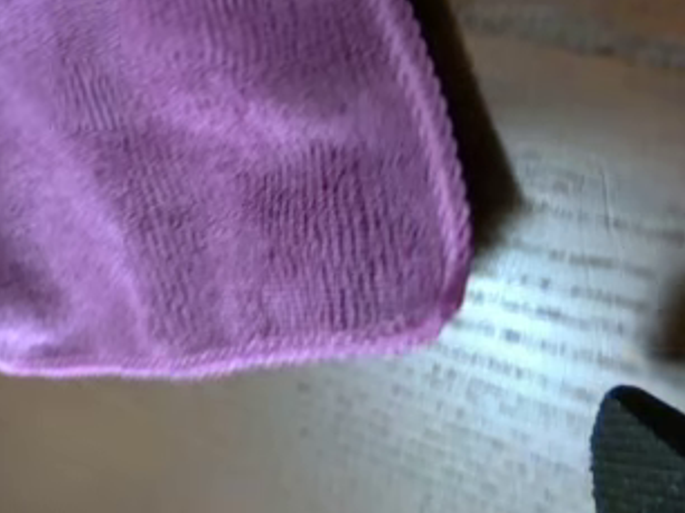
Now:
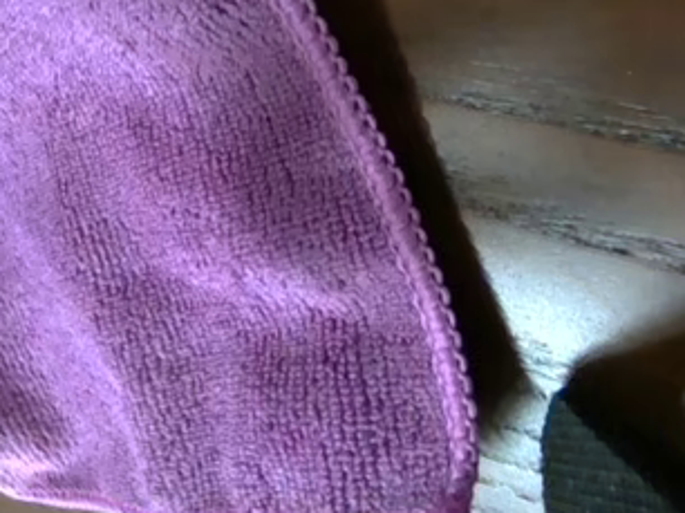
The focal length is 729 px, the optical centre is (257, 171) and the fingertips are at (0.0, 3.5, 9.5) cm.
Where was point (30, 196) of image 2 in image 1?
[30, 58]
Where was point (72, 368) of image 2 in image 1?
[70, 237]
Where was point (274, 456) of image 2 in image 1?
[274, 283]
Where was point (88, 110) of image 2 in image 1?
out of view
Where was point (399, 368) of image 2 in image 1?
[396, 185]
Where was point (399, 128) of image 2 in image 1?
out of view
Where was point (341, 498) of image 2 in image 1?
[339, 312]
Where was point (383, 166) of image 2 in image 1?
out of view
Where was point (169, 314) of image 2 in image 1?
[170, 164]
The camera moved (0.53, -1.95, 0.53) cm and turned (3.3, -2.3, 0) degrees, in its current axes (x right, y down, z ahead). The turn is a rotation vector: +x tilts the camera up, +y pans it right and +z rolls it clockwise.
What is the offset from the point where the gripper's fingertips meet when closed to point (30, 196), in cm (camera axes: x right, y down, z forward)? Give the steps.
Same point in image 1: (30, 58)
Lens distortion: small
Without the rotation = (30, 58) rotated by (-3.3, 2.3, 0) degrees = (63, 102)
Disparity in y = 102 − 196 = -94 px
Pixels from centre = 102 − 171 = -69 px
Depth = (focal length × move down − pixels from centre × move ahead) / disparity = (729 × (-1.95) − (-69) × 0.53) / (-94) = (-1421.55 − (-36.57)) / (-94) = -1384.98 / (-94) = 14.7 cm
Right of the camera = (x − centre x) × depth / focal length = (30 − 257) × 14.7 / 729 = -4.6 cm
Down from the camera = (y − centre y) × depth / focal length = (196 − 171) × 14.7 / 729 = 0.5 cm
From the fingertips = (right, down, depth) − fingertips = (-4.6, 0.5, 14.7) − (0.0, 3.5, 9.5) = (-4.6, -3.0, 5.2) cm
If I closed now, would that point be between the fingertips? no
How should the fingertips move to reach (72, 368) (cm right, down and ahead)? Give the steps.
Same point in image 1: (70, 237)
Lens distortion: small
Without the rotation = (70, 237) rotated by (-3.3, 2.3, 0) degrees = (100, 279)
Disparity in y = 279 − 368 = -89 px
Pixels from centre = 279 − 171 = 108 px
Depth = (focal length × move down − pixels from centre × move ahead) / disparity = (729 × (-1.95) − 108 × 0.53) / (-89) = (-1421.55 − 57.24) / (-89) = -1478.79 / (-89) = 16.6 cm
Right of the camera = (x − centre x) × depth / focal length = (72 − 257) × 16.6 / 729 = -4.2 cm
Down from the camera = (y − centre y) × depth / focal length = (368 − 171) × 16.6 / 729 = 4.5 cm
From the fingertips = (right, down, depth) − fingertips = (-4.2, 4.5, 16.6) − (0.0, 3.5, 9.5) = (-4.2, 1.0, 7.1) cm
If I closed now, would that point be between the fingertips? no
